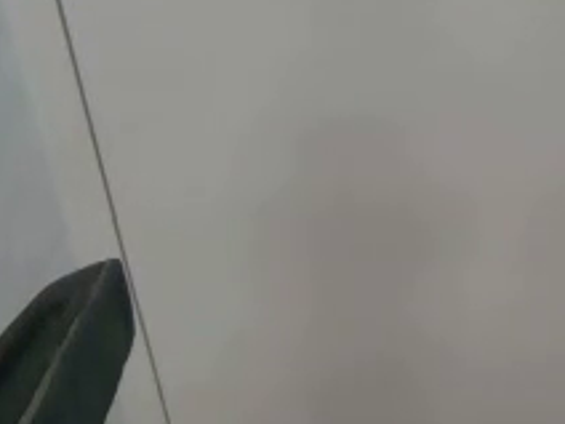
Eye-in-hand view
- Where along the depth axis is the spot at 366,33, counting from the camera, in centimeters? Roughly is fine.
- 53 centimeters.
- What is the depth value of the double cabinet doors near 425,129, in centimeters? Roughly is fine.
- 55 centimeters.
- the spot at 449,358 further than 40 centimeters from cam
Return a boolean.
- True
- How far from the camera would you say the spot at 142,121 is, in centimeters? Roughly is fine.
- 57 centimeters.
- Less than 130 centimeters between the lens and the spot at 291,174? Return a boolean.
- True
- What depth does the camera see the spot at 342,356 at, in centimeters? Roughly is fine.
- 66 centimeters.
